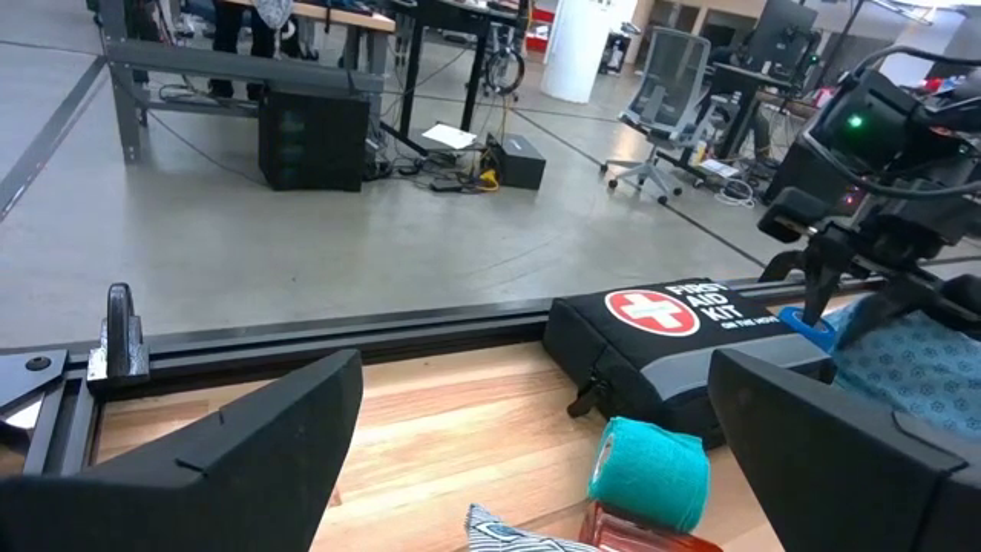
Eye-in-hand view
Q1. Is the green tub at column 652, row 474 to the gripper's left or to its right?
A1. right

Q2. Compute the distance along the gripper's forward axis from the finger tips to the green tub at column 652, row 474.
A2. 106 millimeters

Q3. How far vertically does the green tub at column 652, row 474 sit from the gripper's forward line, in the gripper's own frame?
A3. down by 123 millimeters

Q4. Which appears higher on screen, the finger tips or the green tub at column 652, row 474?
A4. the finger tips

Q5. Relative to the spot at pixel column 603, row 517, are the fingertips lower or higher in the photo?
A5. higher

